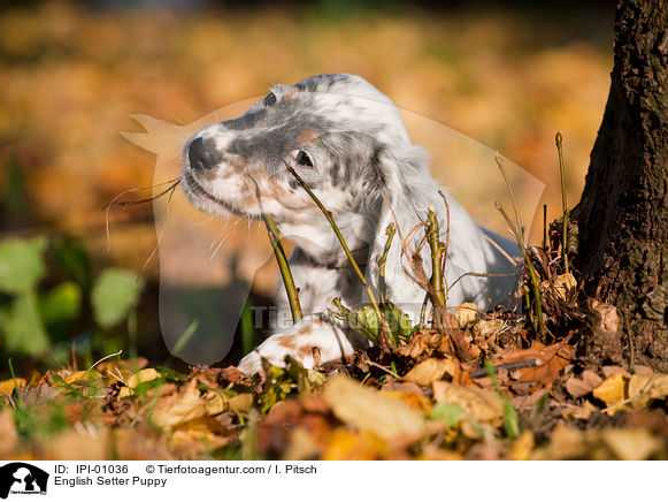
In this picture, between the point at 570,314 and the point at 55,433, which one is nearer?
the point at 55,433

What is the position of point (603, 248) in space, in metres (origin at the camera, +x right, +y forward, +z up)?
(0.99, 2.31, 0.01)

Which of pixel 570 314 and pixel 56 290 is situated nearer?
pixel 570 314

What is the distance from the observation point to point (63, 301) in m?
3.83

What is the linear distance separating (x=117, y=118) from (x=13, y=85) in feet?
6.32

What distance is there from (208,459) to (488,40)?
6648 mm

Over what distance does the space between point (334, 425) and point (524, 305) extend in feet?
3.38

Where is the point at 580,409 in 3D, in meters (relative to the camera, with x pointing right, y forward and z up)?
(0.74, 1.91, -0.48)

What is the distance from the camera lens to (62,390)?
250 cm

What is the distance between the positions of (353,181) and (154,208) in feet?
3.48

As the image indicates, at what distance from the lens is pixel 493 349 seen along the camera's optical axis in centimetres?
223

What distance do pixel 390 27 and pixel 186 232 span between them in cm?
524

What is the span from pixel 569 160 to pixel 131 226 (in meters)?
3.60

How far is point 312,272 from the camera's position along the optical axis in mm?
2869

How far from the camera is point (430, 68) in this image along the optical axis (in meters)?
6.59

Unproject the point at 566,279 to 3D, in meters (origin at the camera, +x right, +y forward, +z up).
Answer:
(0.86, 2.33, -0.10)

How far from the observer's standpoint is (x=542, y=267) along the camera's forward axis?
2390mm

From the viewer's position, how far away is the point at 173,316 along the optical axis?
11.3 ft

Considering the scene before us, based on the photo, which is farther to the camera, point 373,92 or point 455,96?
point 455,96

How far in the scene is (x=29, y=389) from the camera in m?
2.58

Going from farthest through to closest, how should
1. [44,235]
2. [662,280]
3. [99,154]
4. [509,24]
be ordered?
[509,24] → [99,154] → [44,235] → [662,280]

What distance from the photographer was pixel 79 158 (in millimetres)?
6089

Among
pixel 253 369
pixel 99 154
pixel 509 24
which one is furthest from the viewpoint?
pixel 509 24
